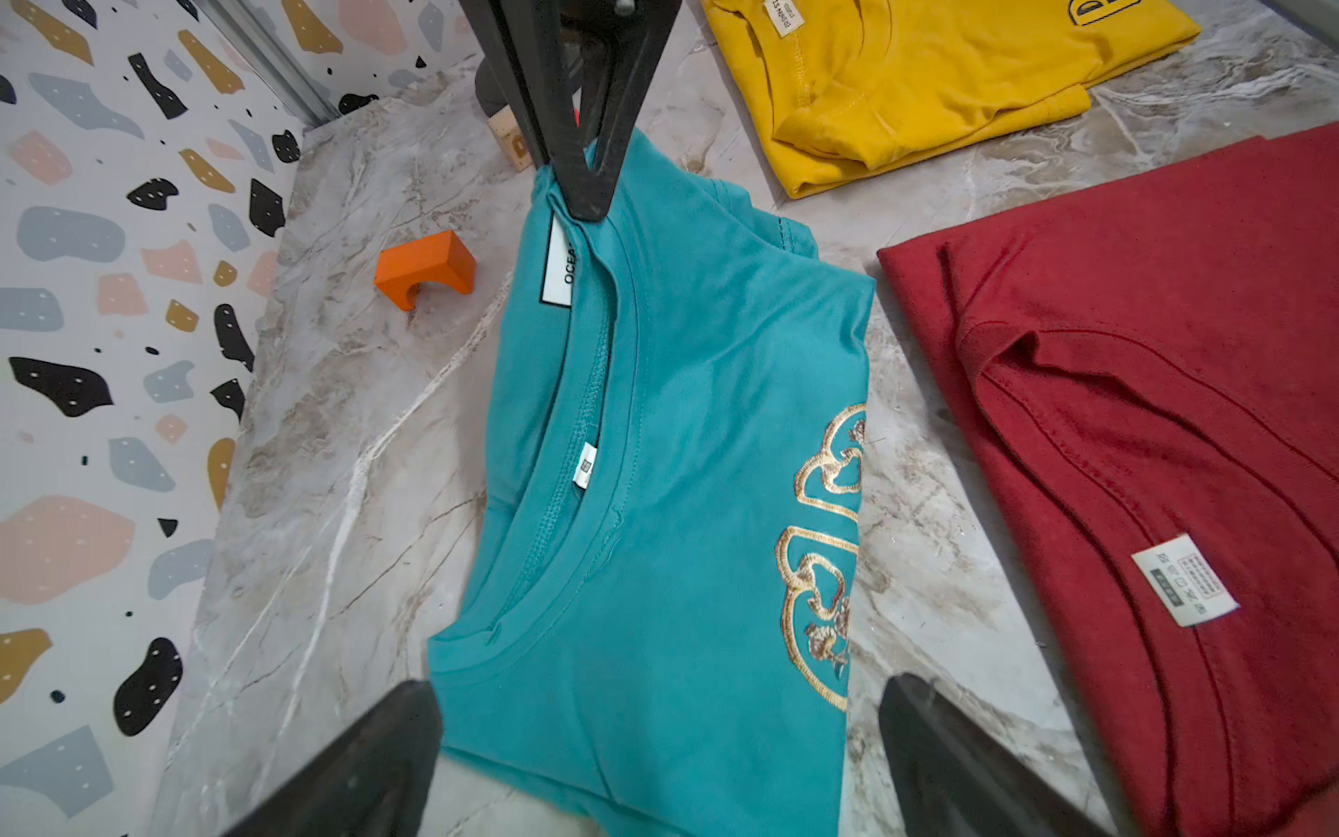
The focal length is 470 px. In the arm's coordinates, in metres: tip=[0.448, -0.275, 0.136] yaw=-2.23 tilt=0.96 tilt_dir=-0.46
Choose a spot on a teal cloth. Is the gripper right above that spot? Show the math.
Teal cloth: at (639, 664)
Spot straight below the gripper: (737, 687)
Error right in the image ≈ -0.040 m
Error up in the image ≈ 0.009 m
Image right, in the arm's axes = (cos(yaw), sin(yaw)) = (cos(-2.23), sin(-2.23)) = (-0.612, -0.790)
Image up, in the arm's axes = (-sin(yaw), cos(yaw)) = (0.790, -0.612)
Move = error right · image right + error up · image up = -0.040 · (-0.612, -0.790) + 0.009 · (0.790, -0.612) = (0.032, 0.026) m
Goal = tip + move = (0.448, -0.275) + (0.032, 0.026) = (0.480, -0.249) m
Length of the move = √(0.032² + 0.026²) = 0.041 m
Lined up (within 0.02 m)? 0.041 ≥ 0.02, so no
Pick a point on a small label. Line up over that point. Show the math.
Small label: at (1188, 585)
Spot straight below the gripper: (737, 687)
Error right in the image ≈ 0.160 m
Error up in the image ≈ 0.029 m
Image right, in the arm's axes = (cos(yaw), sin(yaw)) = (cos(-2.23), sin(-2.23)) = (-0.612, -0.790)
Image up, in the arm's axes = (-sin(yaw), cos(yaw)) = (0.790, -0.612)
Move = error right · image right + error up · image up = 0.160 · (-0.612, -0.790) + 0.029 · (0.790, -0.612) = (-0.075, -0.144) m
Goal = tip + move = (0.448, -0.275) + (-0.075, -0.144) = (0.373, -0.419) m
Length of the move = √((-0.075)² + (-0.144)²) = 0.162 m
Lined up already (within 0.02 m)? 0.162 ≥ 0.02, so no
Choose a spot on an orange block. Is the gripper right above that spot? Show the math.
Orange block: at (429, 259)
Spot straight below the gripper: (737, 687)
Error right in the image ≈ -0.184 m
Error up in the image ≈ 0.241 m
Image right, in the arm's axes = (cos(yaw), sin(yaw)) = (cos(-2.23), sin(-2.23)) = (-0.612, -0.790)
Image up, in the arm's axes = (-sin(yaw), cos(yaw)) = (0.790, -0.612)
Move = error right · image right + error up · image up = -0.184 · (-0.612, -0.790) + 0.241 · (0.790, -0.612) = (0.303, -0.002) m
Goal = tip + move = (0.448, -0.275) + (0.303, -0.002) = (0.751, -0.277) m
Length of the move = √(0.303² + (-0.002)²) = 0.303 m
Lined up (within 0.02 m)? 0.303 ≥ 0.02, so no
